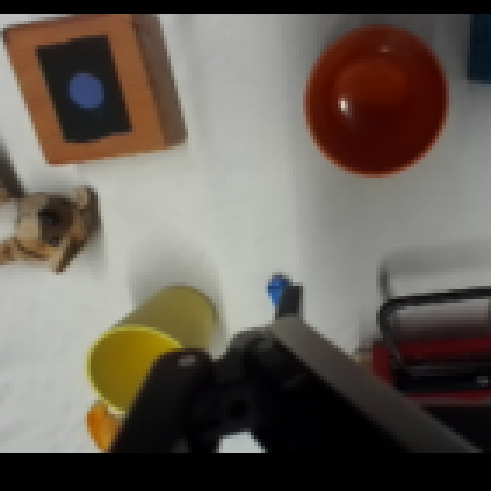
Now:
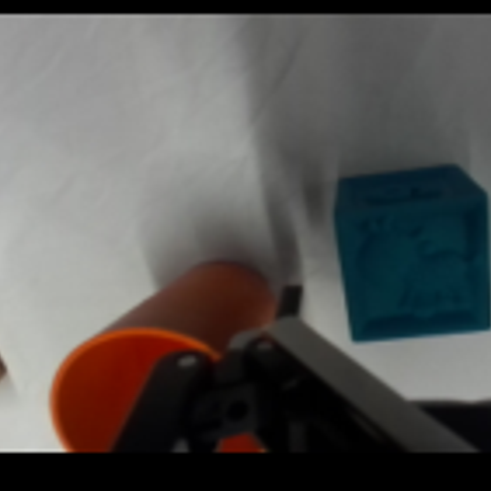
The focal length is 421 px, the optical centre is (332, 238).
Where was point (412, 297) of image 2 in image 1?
out of view
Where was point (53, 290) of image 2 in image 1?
[241, 69]
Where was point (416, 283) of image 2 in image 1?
out of view
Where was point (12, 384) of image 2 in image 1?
[187, 150]
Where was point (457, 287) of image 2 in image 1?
out of view
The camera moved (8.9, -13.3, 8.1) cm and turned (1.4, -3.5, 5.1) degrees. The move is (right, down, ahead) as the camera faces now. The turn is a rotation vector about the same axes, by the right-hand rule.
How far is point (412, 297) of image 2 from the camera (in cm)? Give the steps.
Same point in image 1: out of view, so can't triangulate
Estimated depth ≈ 15.6 cm
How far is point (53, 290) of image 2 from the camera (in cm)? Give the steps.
Same point in image 1: (241, 69)
Lens distortion: small
Without the rotation = (241, 69) rotated by (-1.4, 3.5, -5.1) degrees = (254, 90)
Parallax in x = 254 - 53 = 201 px
Pixels from centre = 254 - 332 = -78 px
Depth = (focal length * move right - pixels from centre * move ahead) / parallax = (421 * 8.9 - (-78) * 8.1) / 201 = (3746.9 - (-631.8)) / 201 = 4378.7 / 201 = 21.8 cm
